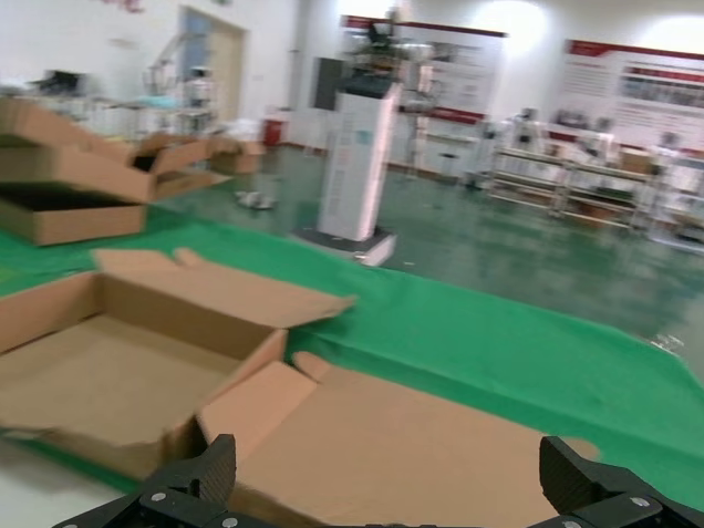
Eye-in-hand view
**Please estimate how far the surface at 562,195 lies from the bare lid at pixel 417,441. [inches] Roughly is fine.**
238

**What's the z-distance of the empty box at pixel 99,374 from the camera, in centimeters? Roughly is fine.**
41

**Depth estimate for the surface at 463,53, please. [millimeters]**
6045

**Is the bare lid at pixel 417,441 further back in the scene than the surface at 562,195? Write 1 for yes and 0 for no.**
0

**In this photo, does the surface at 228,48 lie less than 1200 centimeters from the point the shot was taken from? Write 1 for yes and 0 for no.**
1

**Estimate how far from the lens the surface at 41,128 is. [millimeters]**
618

